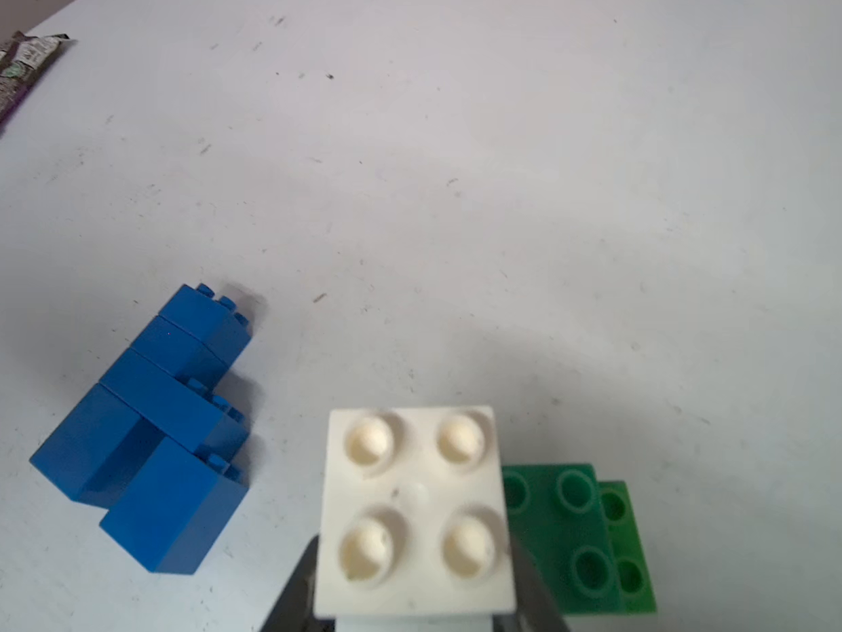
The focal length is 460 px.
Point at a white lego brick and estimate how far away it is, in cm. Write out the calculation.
Pixel: (415, 525)
Opposite edges: (321, 514), (505, 510)
Size in pixels = sqrt((505 - 321)^2 + (514 - 510)^2) = 184 px
Actual size: about 3.1 cm
Depth = focal length * actual size / size in pixels = 460 * 3.1 / 184 = 7.8 cm
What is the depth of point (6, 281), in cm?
29.0
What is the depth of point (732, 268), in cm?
24.8
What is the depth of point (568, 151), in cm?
30.2
